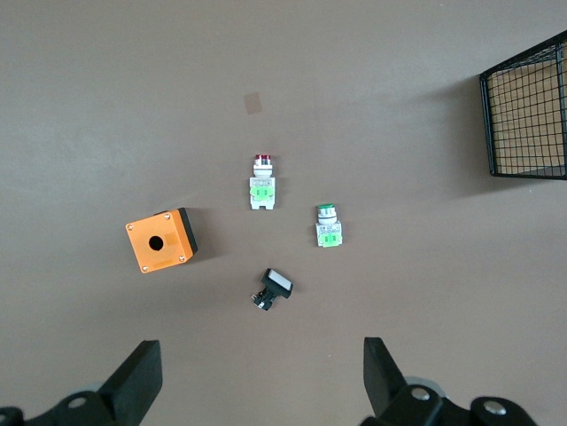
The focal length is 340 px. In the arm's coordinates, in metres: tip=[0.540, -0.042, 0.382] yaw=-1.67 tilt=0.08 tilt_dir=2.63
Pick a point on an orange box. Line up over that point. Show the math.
Orange box: at (162, 239)
Where the gripper would land: (287, 216)
Error right in the picture ≈ -0.178 m
Error up in the picture ≈ -0.019 m
Picture right, in the arm's axes = (cos(yaw), sin(yaw)) = (cos(-1.67), sin(-1.67)) = (-0.099, -0.995)
Picture up, in the arm's axes = (-sin(yaw), cos(yaw)) = (0.995, -0.099)
Move = error right × picture right + error up × picture up = -0.178 × (-0.099, -0.995) + (-0.019) × (0.995, -0.099) = (-0.001, 0.179) m
Target = tip + move = (0.540, -0.042) + (-0.001, 0.179) = (0.539, 0.137) m
Distance to move = √((-0.001)² + 0.179²) = 0.179 m
Lined up already (within 0.02 m)? 0.179 ≥ 0.02, so no
